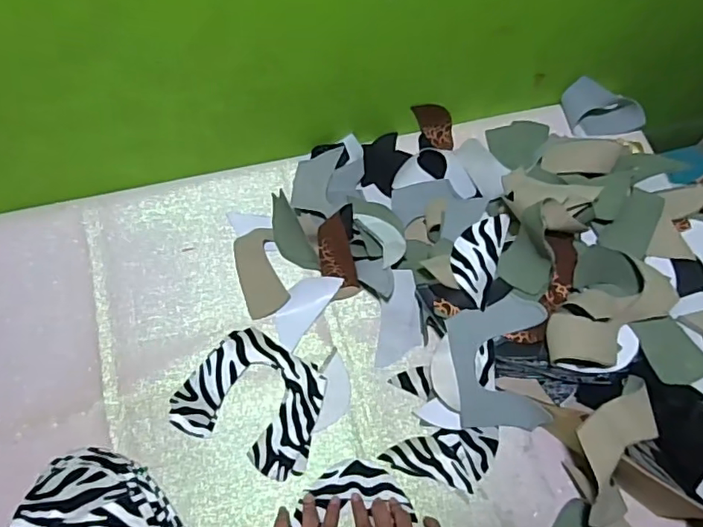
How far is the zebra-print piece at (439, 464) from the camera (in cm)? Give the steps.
Edge pixels: (386, 449), (481, 479)
Real size ≈ 11.0 cm
Size in the image = √((481 − 386)² + (479 − 449)²) = 100 px
Focal length ≈ 560 px
Depth = focal length × real size / size in the image = 560 × 11.0 / 100 = 61.6 cm
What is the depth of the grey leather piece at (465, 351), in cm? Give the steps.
Edge pixels: (512, 294), (512, 427)
Real size ≈ 14.7 cm
Size in the image = 427 − 294 = 133 px
Depth = focal length × real size / size in the image = 560 × 14.7 / 133 = 61.9 cm
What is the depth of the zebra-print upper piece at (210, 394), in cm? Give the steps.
Edge pixels: (170, 397), (305, 469)
Real size ≈ 17.3 cm
Size in the image = √((305 − 170)² + (469 − 397)²) = 153 px
Depth = focal length × real size / size in the image = 560 × 17.3 / 153 = 63.3 cm
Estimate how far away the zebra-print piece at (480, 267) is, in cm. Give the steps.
Edge pixels: (505, 213), (477, 308)
Real size ≈ 11.1 cm
Size in the image = √((505 − 477)² + (308 − 213)²) = 99 px
Depth = focal length × real size / size in the image = 560 × 11.1 / 99 = 62.8 cm
